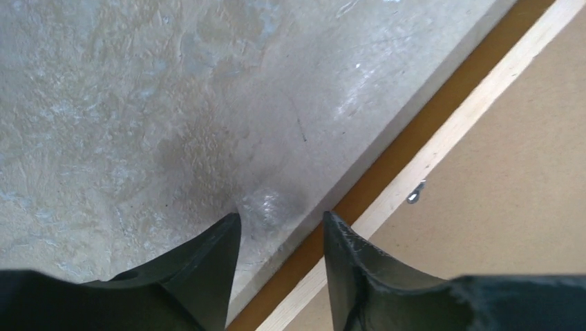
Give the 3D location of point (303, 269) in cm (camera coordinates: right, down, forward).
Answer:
(0.3, 5.4, 15.8)

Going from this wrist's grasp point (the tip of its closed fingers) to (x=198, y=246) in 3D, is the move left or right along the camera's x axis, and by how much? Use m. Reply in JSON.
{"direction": "left", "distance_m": 0.024}

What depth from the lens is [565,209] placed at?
0.704 feet

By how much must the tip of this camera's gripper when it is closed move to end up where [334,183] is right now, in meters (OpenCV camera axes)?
(0.027, -0.017, 0.010)

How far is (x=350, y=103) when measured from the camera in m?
0.143

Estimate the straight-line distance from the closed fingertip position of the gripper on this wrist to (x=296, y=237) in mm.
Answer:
24

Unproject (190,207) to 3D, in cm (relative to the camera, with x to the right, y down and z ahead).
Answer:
(-5.2, 1.9, 14.3)

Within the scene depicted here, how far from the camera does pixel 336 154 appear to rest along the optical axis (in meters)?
0.152

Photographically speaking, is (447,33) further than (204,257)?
Yes

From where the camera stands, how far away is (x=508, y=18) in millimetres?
141

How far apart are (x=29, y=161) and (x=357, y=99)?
14.1 centimetres

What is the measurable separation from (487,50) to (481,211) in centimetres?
10.2

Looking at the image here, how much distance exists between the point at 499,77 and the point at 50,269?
0.229m

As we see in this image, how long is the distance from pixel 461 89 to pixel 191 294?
145 millimetres

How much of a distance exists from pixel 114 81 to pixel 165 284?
0.089 metres

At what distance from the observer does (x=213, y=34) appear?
11.6 cm

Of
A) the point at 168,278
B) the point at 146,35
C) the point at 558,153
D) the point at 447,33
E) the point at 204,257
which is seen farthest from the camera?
the point at 558,153

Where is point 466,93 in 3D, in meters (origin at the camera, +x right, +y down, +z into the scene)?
(0.081, -0.036, 0.141)

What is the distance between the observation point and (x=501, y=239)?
20.9cm

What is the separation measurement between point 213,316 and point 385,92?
12.2 cm

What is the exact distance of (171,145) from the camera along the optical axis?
129 mm

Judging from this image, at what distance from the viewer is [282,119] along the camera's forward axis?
0.450 feet

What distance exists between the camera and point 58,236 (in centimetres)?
13.2

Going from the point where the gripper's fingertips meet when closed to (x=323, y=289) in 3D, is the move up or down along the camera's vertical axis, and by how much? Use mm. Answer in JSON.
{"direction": "down", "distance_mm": 50}

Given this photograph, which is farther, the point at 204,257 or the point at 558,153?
the point at 558,153

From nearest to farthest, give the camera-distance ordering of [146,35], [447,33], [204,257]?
[204,257]
[146,35]
[447,33]

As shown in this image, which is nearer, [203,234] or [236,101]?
[203,234]
